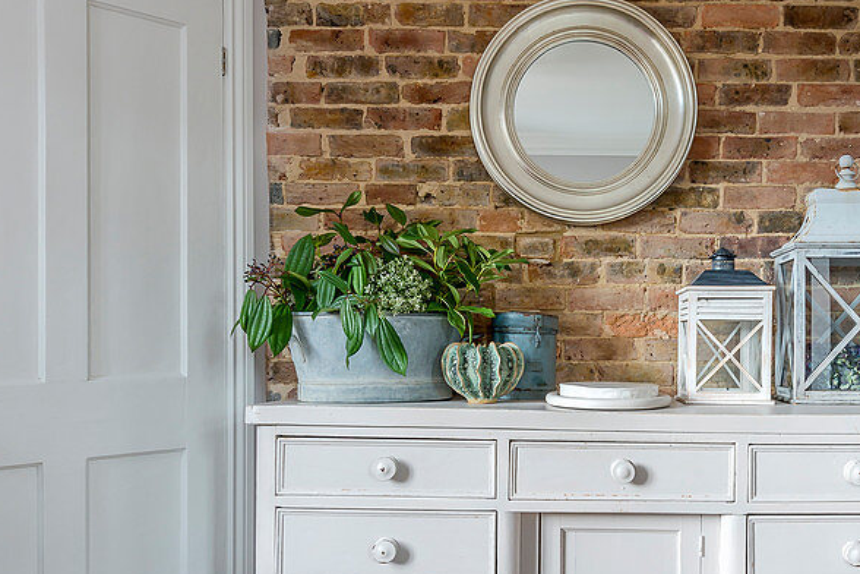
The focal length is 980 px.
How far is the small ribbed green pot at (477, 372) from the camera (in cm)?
236.7
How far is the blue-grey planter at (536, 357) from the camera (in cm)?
263.7
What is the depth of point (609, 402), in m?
2.24
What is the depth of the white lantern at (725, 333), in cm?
245.5
